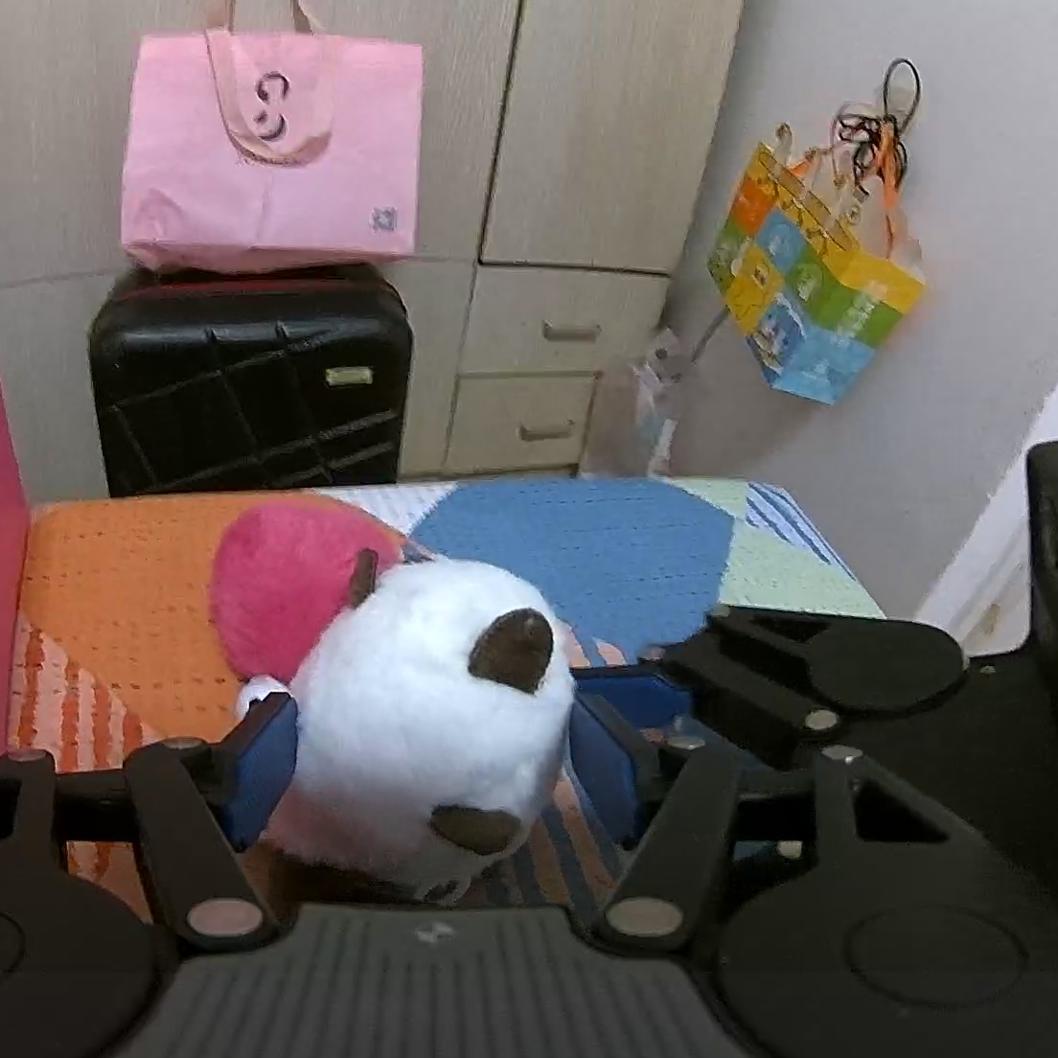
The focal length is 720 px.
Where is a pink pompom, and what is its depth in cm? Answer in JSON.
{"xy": [289, 594], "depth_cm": 20.0}
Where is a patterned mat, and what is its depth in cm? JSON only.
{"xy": [574, 539], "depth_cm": 28.7}
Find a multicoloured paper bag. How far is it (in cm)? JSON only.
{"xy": [813, 294], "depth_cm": 64.1}
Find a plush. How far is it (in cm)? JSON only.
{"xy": [431, 711], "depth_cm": 13.7}
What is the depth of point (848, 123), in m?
0.598
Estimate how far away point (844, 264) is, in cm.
59.2
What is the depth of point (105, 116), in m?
0.657
